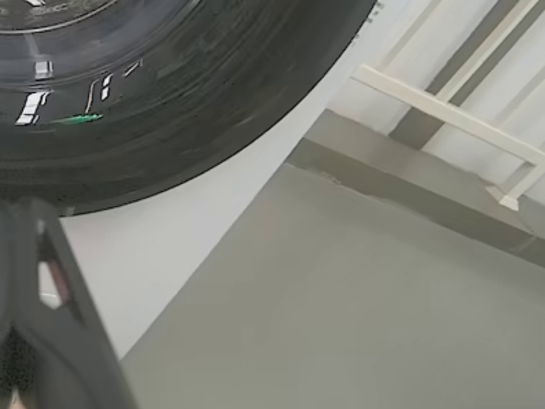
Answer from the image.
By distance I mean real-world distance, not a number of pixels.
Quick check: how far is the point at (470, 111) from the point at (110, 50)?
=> Close to 144 cm.
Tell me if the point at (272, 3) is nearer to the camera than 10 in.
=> no
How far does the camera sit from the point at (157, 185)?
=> I'd estimate 51 cm.
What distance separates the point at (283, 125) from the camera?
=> 55 cm from the camera.
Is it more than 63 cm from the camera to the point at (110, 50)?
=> no
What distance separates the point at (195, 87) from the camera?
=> Close to 50 cm.
